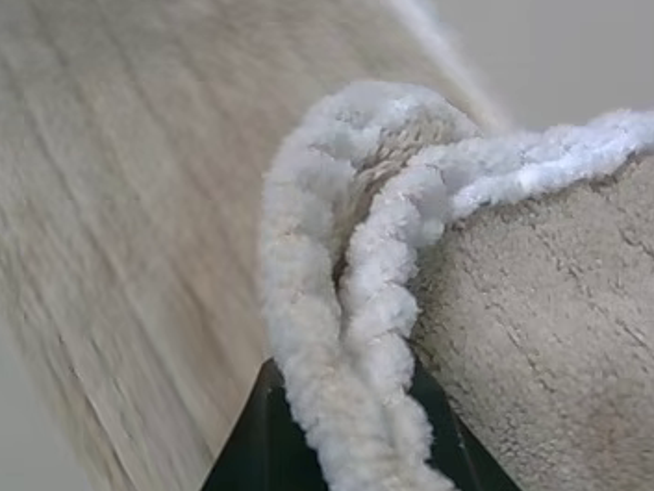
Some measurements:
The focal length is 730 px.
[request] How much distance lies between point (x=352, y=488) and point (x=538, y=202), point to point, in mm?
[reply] 55 millimeters
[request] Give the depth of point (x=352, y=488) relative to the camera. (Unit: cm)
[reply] 6 centimeters
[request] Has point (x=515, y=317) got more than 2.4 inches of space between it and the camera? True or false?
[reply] true
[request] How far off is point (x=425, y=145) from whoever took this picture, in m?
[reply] 0.10 meters
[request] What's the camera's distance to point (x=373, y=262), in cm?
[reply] 8 centimeters
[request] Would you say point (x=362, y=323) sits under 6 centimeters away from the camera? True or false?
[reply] false
